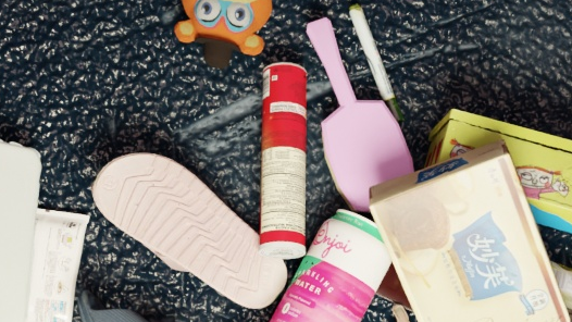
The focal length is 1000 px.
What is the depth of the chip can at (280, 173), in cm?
111.3
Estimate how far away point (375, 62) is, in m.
1.157
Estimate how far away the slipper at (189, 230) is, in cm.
110.9
